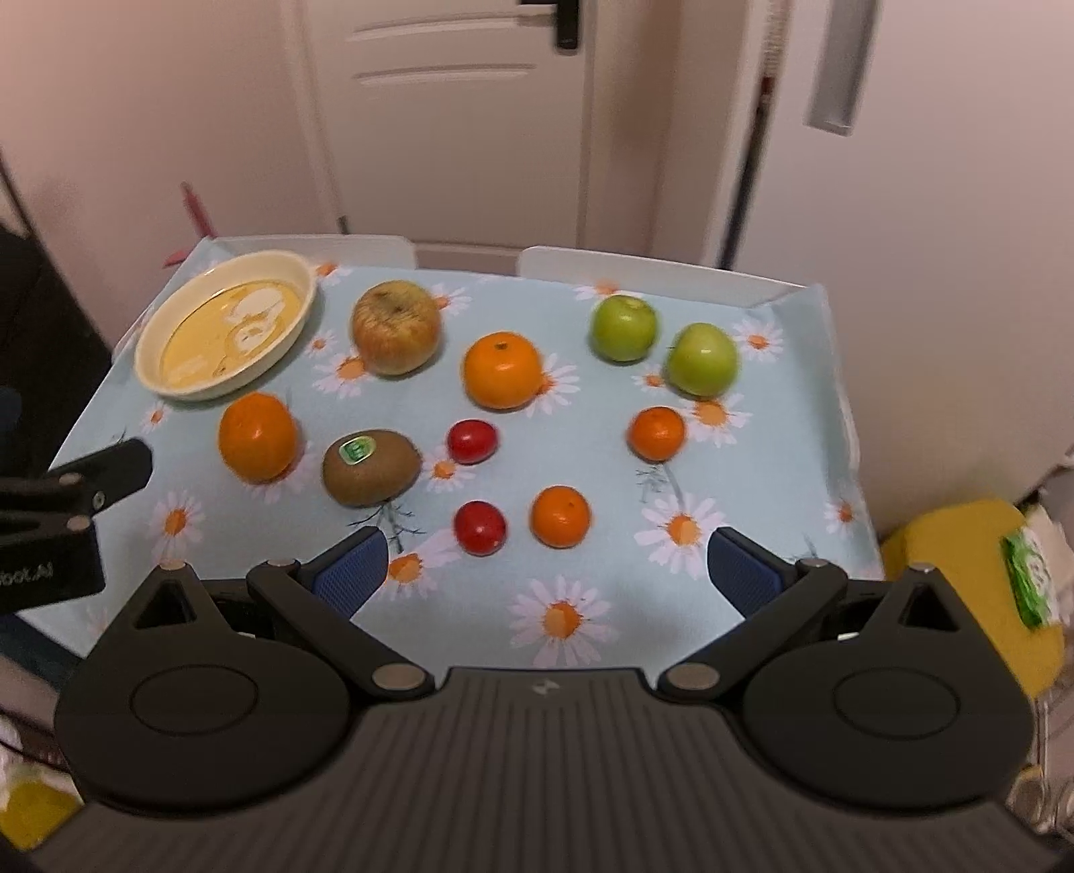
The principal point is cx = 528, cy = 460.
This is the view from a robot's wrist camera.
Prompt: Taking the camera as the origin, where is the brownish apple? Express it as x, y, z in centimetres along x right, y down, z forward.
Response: [-10.5, -6.9, 34.7]

